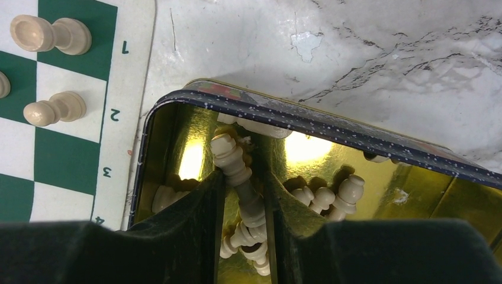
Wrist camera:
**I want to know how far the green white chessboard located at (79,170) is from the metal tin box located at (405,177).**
19.8 centimetres

